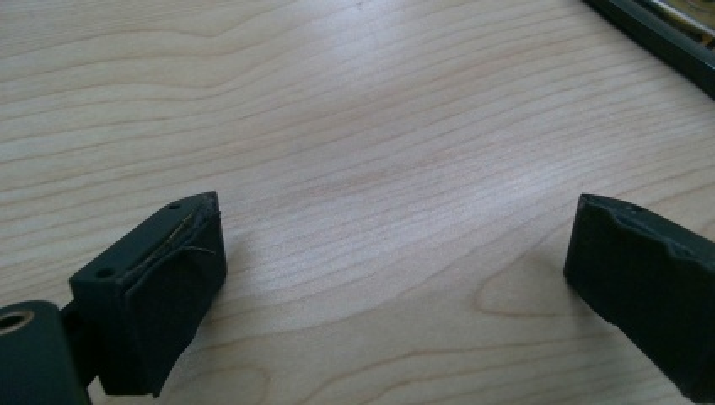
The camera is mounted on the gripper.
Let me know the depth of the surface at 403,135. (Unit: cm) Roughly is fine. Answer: About 12 cm
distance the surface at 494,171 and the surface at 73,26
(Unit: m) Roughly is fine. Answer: About 0.16 m
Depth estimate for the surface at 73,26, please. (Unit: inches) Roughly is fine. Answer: About 5 in
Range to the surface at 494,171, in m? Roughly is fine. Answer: About 0.11 m
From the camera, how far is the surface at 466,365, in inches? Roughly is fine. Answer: About 3 in
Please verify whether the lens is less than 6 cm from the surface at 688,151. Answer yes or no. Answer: No
